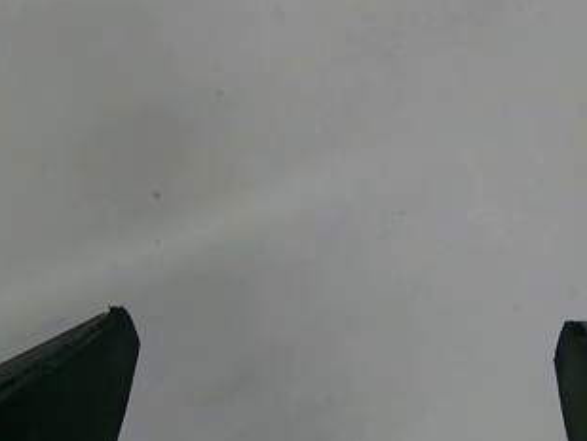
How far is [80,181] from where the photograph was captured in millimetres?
361

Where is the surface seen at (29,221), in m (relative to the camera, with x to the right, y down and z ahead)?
(-0.118, 0.001, 0.350)

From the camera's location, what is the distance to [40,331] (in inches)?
13.70

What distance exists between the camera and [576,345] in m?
0.132

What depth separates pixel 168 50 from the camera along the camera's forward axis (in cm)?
38.6

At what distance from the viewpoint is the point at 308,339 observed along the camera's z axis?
1.338ft

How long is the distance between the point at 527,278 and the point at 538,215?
44mm

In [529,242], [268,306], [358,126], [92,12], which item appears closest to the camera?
[92,12]

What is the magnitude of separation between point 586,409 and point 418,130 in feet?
1.119

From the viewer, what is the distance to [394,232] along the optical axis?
0.439 m

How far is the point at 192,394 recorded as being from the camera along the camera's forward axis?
1.234 feet

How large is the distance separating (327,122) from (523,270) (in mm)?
171

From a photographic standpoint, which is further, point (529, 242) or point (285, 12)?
point (529, 242)

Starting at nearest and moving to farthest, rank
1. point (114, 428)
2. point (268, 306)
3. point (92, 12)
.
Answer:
point (114, 428) → point (92, 12) → point (268, 306)

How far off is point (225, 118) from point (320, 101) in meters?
0.059

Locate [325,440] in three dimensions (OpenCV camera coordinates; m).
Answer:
(0.018, 0.121, 0.407)

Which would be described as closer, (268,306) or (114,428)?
(114,428)

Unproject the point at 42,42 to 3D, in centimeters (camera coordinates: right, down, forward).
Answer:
(-11.5, -8.2, 35.9)

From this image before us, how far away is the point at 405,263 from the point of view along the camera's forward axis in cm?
44.1

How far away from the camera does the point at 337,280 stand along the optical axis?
0.419m

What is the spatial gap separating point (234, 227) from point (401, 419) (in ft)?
0.497

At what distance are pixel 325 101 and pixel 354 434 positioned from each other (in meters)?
0.189

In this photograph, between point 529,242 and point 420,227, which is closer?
point 420,227
